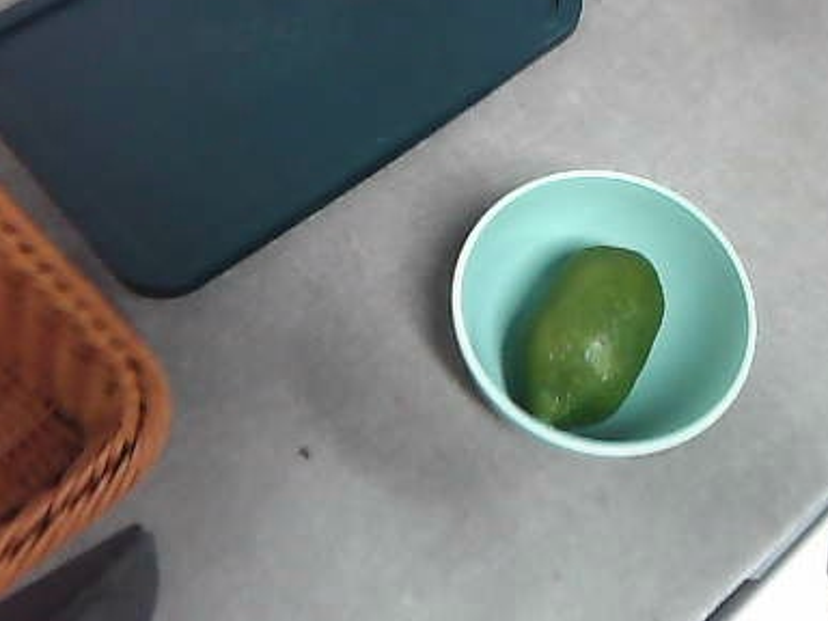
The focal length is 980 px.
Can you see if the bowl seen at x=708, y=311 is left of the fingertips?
No
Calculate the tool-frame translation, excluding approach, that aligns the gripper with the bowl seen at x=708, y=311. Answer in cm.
8.6 cm to the right; 7.0 cm down
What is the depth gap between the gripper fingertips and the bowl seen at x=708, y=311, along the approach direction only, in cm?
27.2 cm
